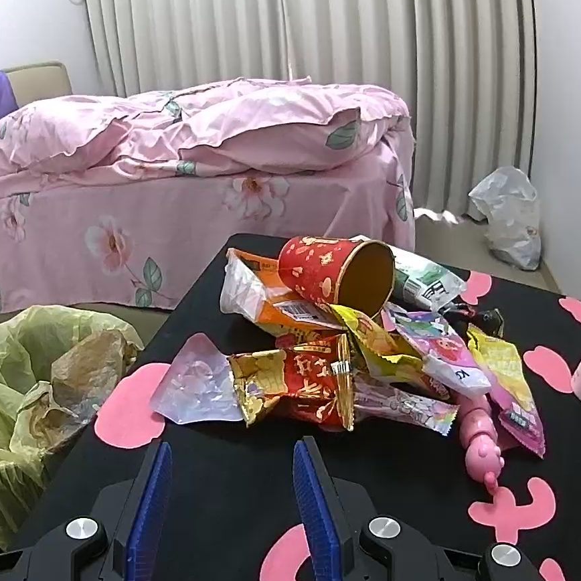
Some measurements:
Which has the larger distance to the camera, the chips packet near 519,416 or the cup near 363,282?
cup

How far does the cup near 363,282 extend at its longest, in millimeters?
101

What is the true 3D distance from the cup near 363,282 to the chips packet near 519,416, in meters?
0.165

